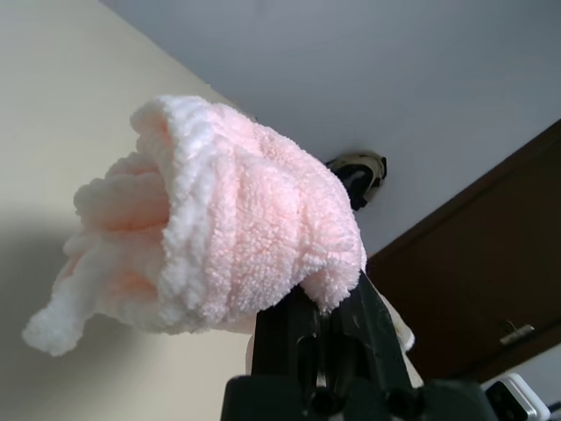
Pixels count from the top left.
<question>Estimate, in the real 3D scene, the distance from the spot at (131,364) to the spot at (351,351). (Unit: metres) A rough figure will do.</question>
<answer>0.23 metres</answer>
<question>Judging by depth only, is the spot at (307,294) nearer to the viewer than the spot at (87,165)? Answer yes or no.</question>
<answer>yes</answer>
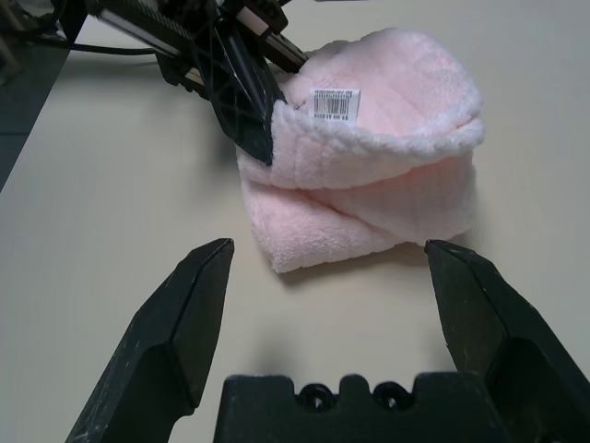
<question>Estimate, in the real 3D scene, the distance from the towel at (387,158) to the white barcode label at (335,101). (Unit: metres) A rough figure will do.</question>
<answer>0.04 metres</answer>
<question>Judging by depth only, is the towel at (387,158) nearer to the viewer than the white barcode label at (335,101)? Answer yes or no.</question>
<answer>yes</answer>
